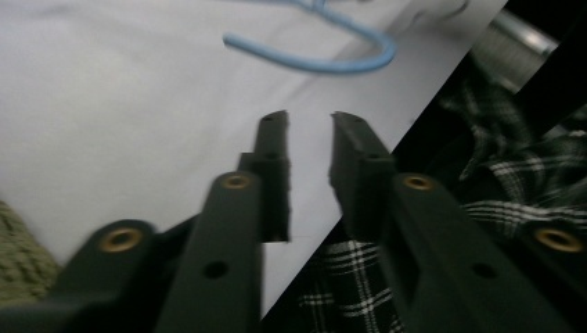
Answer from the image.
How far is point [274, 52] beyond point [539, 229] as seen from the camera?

Point [274, 52] is farther by 6.0 inches.

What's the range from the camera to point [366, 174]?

Its depth is about 3.3 inches.

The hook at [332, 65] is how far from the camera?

Close to 8.8 inches.

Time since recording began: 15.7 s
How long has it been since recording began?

15.7 s

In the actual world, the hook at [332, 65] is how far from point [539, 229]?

About 7.2 inches.

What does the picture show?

A dark two-fingered gripper is over a white surface with a curved light blue object on it, beside black and white plaid fabric and a bit of olive textured material.

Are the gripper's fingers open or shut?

Open, with a narrow gap

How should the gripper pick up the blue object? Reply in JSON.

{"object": "curved light blue object", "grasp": "pinch across its thin curved part", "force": "gentle", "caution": "avoid catching the nearby fabric"}

